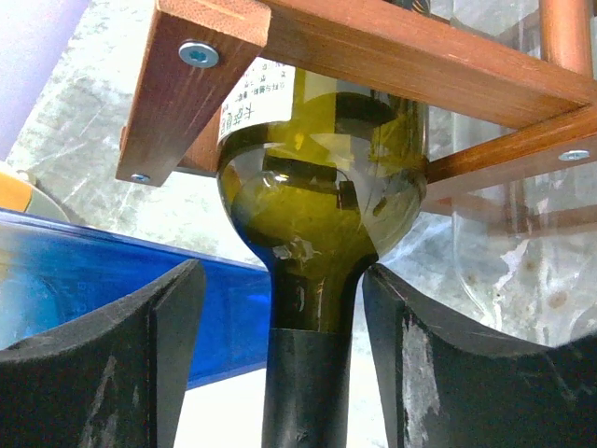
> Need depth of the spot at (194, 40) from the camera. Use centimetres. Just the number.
7.4
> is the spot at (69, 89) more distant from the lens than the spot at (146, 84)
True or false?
true
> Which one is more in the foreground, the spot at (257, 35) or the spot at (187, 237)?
spot at (257, 35)
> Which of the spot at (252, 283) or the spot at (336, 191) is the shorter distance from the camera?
spot at (336, 191)
